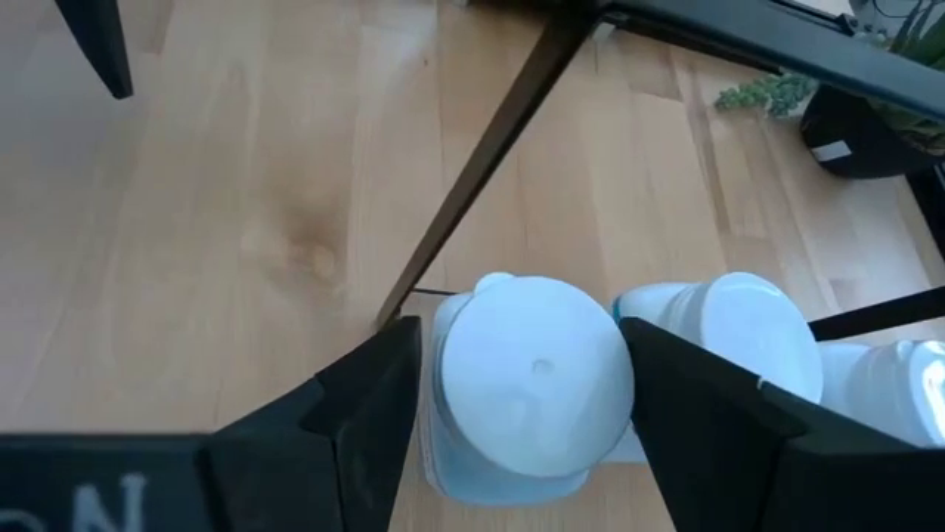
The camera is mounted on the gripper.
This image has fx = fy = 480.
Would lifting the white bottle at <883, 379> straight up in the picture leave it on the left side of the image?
no
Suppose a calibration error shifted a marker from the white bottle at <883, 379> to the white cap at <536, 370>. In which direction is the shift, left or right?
left
